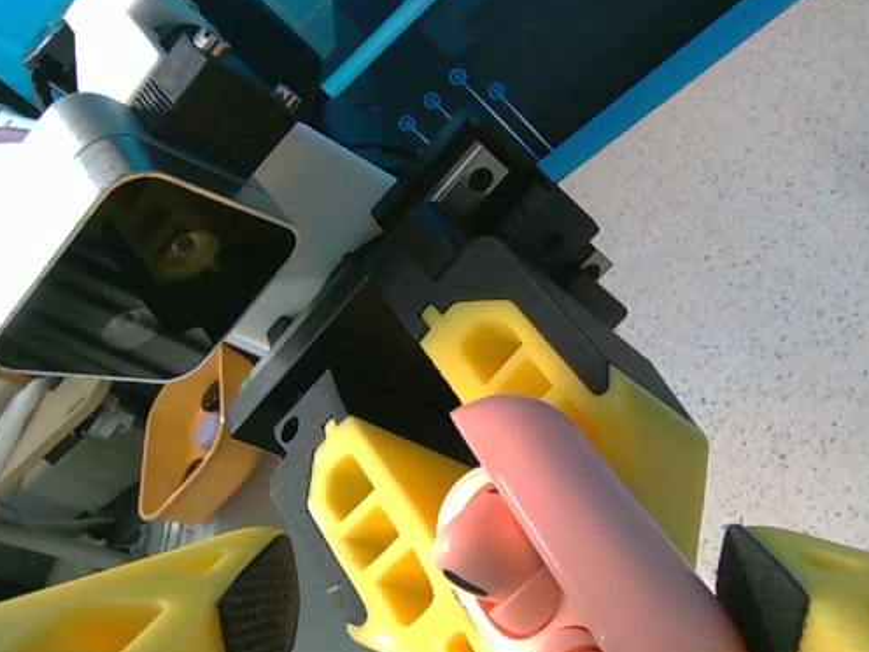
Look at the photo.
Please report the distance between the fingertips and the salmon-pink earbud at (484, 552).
0.5 cm
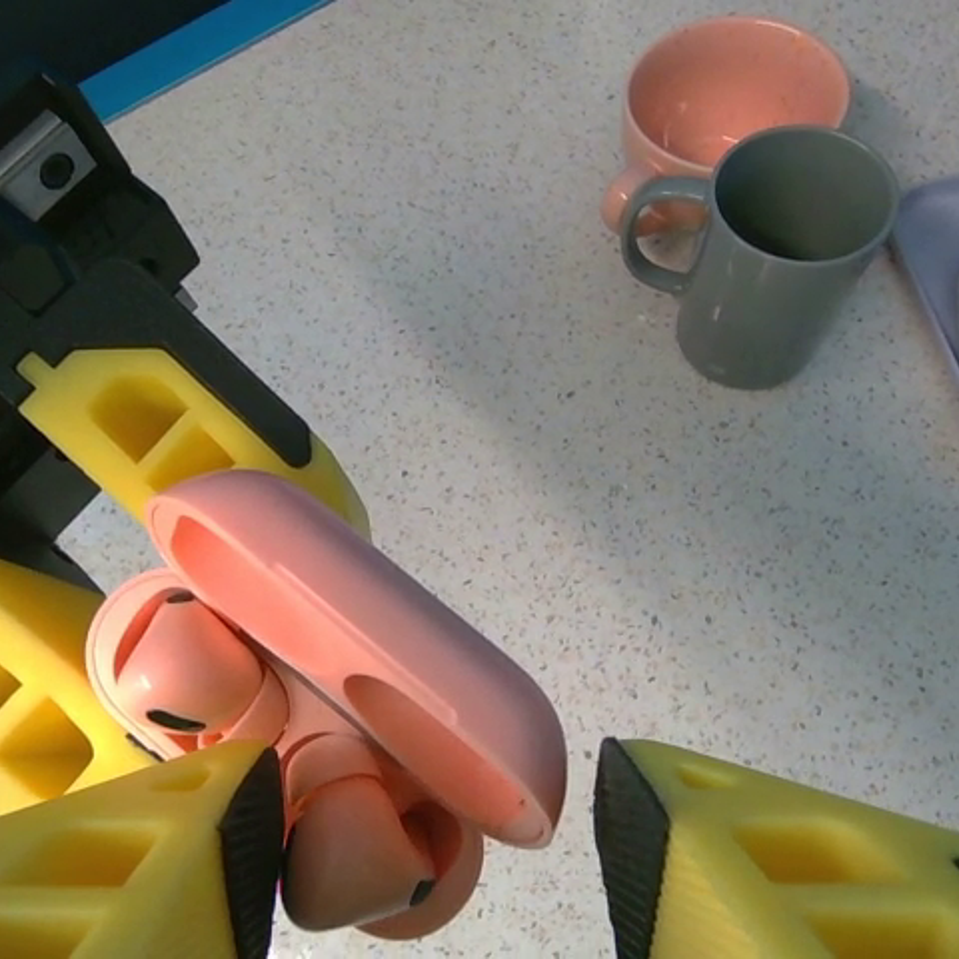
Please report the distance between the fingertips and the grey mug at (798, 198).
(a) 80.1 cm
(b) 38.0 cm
b
